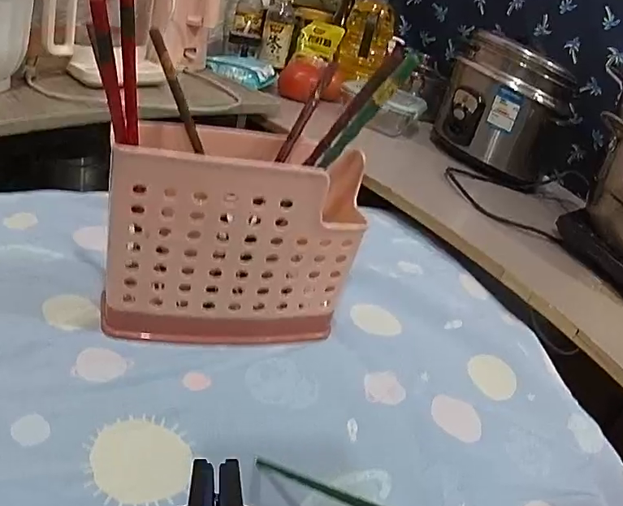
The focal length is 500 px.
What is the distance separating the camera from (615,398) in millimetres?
542

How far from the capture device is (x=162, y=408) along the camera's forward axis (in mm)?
301

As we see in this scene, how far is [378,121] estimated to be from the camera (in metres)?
0.920

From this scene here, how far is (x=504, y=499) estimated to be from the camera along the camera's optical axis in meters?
0.316

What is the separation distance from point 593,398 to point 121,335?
55.3 cm

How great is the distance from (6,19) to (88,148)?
0.930ft

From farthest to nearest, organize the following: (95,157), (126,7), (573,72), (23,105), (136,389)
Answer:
(573,72), (95,157), (23,105), (136,389), (126,7)

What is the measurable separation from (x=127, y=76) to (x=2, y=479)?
0.790 ft

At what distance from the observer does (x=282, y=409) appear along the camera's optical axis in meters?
0.332

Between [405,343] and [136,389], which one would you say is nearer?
[136,389]

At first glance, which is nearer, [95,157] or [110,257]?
[110,257]

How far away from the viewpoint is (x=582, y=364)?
21.41 inches

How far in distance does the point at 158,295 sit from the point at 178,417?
8.9cm

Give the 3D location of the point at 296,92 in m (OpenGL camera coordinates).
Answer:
(-0.019, 0.321, -0.963)

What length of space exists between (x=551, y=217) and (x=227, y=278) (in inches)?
28.88

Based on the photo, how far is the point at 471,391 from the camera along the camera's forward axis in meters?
0.412

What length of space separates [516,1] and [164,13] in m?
0.802

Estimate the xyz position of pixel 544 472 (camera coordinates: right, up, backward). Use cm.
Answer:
(20.0, -16.6, -35.2)

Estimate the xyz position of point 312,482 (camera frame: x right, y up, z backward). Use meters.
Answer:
(0.004, -0.140, -0.286)

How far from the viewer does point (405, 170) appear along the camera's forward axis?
2.574 feet

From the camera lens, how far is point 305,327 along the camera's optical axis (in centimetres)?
40.4

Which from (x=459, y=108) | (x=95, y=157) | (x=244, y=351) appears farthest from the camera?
(x=459, y=108)
